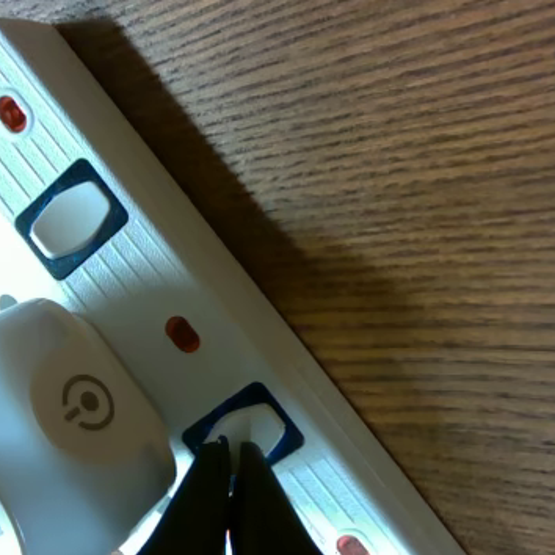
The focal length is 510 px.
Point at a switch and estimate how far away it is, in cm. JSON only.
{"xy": [71, 218], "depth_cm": 9.8}
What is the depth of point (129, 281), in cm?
9.8
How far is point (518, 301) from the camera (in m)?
0.09
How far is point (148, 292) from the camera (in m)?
0.10
